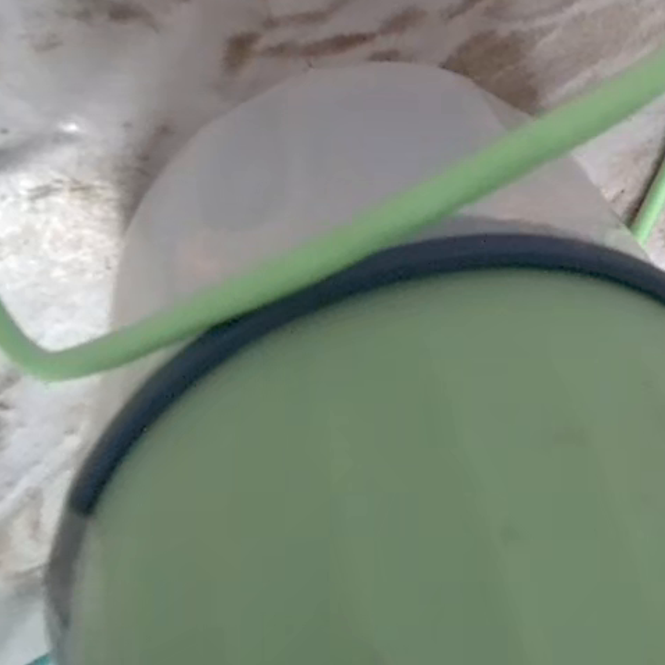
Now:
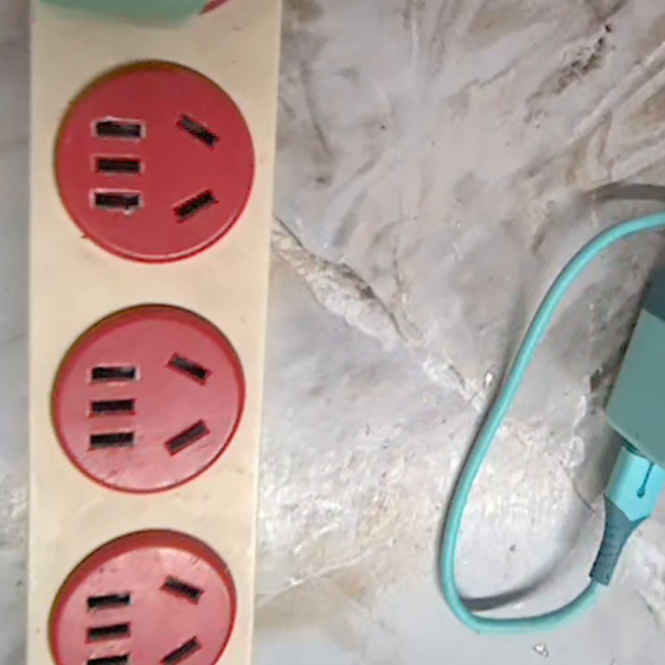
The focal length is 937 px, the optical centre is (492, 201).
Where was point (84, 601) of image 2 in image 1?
out of view
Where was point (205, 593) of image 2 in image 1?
out of view
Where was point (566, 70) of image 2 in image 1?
out of view
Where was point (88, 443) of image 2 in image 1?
out of view
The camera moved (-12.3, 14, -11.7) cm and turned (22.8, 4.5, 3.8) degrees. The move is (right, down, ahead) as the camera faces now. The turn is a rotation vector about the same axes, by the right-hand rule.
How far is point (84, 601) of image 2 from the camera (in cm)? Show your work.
Match in image 1: out of view, so can't triangulate
Depth ≈ 18.7 cm
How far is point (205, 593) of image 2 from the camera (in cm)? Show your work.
Match in image 1: out of view, so can't triangulate
Depth ≈ 19.7 cm
